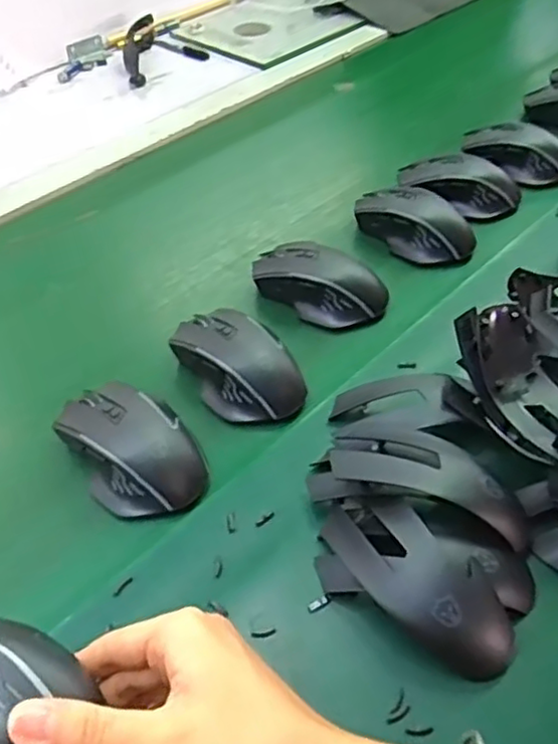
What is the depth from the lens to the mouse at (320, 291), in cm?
56.6
